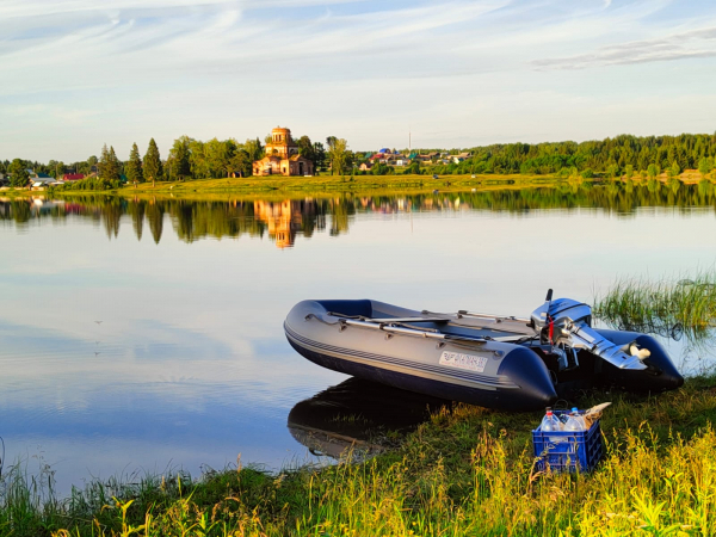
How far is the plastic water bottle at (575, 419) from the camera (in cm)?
579.3
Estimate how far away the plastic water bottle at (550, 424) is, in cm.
596.5
